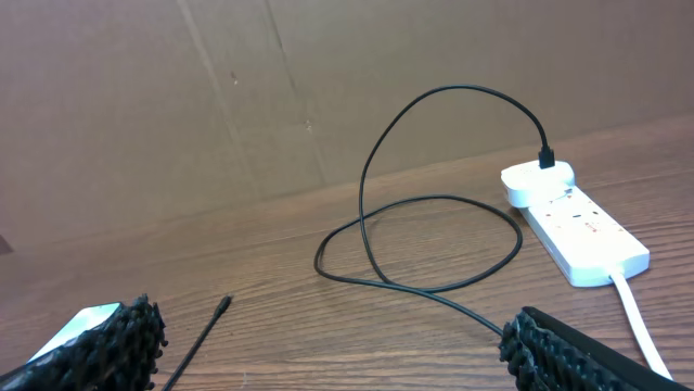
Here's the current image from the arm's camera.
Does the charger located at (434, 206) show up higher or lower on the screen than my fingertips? Higher.
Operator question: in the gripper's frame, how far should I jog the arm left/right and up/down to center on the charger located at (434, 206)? 0.122 m to the right / 0.148 m down.
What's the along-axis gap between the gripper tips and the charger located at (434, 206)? Approx. 0.366 m.
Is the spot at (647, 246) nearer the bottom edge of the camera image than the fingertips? No.
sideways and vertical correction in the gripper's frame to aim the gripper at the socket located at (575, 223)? 0.222 m to the right / 0.095 m down.
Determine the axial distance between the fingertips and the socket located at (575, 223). Approx. 0.226 m.
